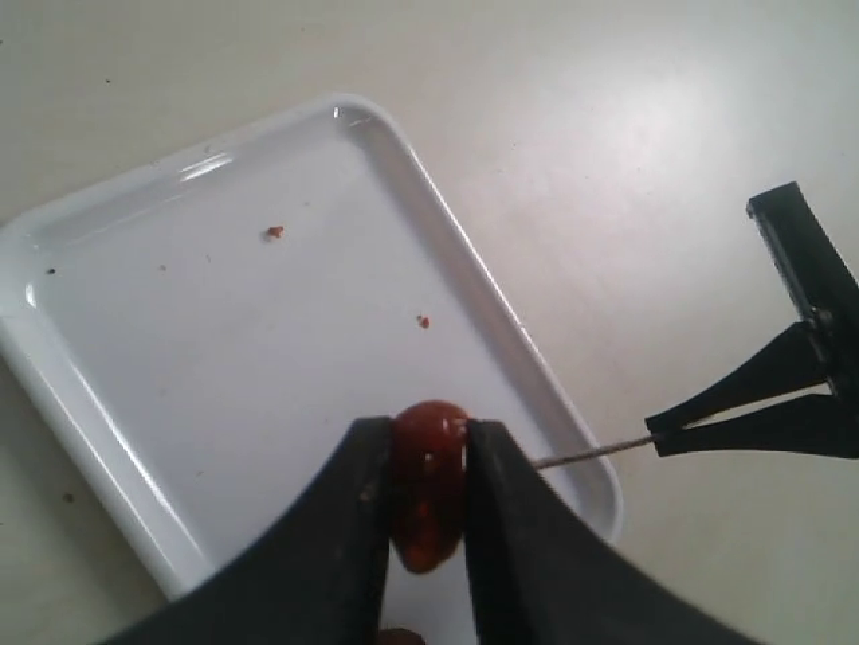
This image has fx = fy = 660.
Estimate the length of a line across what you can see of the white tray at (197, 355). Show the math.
True size ≈ 19.6 cm
Edges: (50, 422), (481, 263)
Apparent size = sqrt((481 - 50)^2 + (422 - 263)^2) = 459 px
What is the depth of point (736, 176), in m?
0.49
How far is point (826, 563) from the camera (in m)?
0.43
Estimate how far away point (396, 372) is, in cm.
29.9
